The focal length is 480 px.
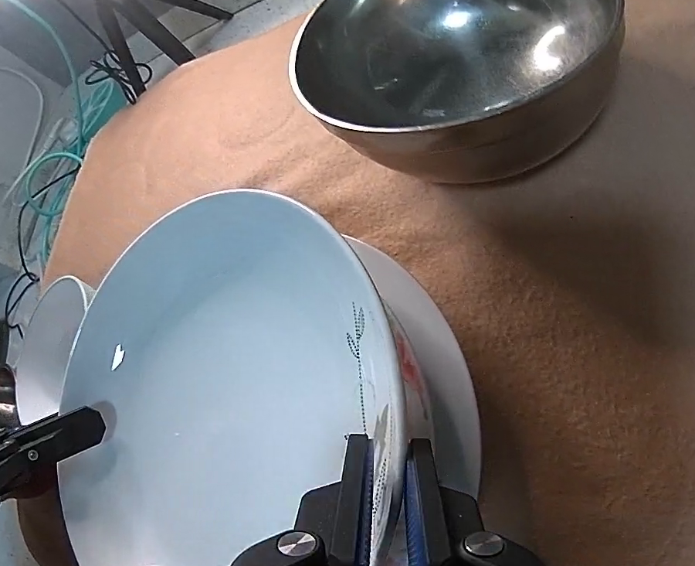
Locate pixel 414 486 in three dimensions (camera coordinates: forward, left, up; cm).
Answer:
(9.4, -1.4, -4.3)

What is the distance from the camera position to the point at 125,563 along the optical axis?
0.163 meters

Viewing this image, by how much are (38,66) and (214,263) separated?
27.31 inches

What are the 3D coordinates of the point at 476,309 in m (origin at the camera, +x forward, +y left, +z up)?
(0.195, -0.054, -0.011)

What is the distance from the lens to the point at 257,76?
1.137 ft

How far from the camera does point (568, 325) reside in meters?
0.174

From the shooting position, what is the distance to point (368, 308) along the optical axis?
12.9 centimetres

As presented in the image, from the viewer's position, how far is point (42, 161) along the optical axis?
1.554 feet

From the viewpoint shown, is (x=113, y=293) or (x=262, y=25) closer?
(x=113, y=293)

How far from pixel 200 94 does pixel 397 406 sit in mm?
362

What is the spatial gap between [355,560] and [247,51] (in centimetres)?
40.1

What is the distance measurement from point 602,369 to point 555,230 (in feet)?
0.206

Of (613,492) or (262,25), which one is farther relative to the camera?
(262,25)

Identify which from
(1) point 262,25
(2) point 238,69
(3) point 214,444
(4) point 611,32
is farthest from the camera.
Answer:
(1) point 262,25

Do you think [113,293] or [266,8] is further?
[266,8]

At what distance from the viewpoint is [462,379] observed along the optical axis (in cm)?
16.1

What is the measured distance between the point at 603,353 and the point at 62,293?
1.057 ft

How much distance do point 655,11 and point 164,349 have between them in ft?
1.034

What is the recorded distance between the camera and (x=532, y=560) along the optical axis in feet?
0.223

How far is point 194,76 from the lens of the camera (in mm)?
404

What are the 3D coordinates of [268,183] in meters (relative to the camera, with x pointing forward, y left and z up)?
(0.284, 0.048, 0.061)

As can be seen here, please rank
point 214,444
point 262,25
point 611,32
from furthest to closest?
point 262,25, point 214,444, point 611,32

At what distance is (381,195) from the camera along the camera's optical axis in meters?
0.239
